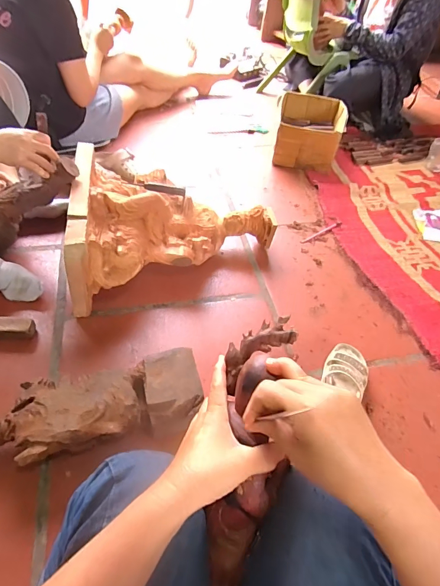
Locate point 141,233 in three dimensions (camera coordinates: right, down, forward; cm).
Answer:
(-19.2, -14.6, 90.9)

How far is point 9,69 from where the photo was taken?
110.6cm

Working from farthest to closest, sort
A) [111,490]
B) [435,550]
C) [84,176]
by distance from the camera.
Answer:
[84,176]
[111,490]
[435,550]

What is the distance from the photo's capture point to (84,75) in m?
1.201

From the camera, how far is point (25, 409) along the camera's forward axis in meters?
0.642

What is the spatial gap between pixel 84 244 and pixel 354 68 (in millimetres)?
1403

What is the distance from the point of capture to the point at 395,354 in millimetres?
880

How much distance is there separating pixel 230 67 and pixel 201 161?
30.34 inches

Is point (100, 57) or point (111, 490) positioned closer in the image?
point (111, 490)

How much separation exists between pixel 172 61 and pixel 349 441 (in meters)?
1.897

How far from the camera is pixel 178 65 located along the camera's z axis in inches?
68.05

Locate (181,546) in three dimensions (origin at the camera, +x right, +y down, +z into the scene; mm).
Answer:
(-35, 230, 337)

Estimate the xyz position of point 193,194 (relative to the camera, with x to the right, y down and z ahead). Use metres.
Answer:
(-0.088, -0.329, 1.238)

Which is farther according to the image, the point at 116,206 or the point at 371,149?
the point at 371,149

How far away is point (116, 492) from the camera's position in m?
0.353

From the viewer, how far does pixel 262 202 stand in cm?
124.1

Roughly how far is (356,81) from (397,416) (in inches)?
54.10

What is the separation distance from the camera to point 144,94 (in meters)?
1.577

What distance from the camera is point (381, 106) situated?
1570 mm

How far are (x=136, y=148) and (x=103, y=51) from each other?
342 millimetres

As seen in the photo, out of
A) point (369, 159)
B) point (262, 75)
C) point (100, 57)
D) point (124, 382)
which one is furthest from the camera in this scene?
point (262, 75)

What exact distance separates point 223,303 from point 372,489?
2.279 ft

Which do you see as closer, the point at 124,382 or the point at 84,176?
the point at 124,382
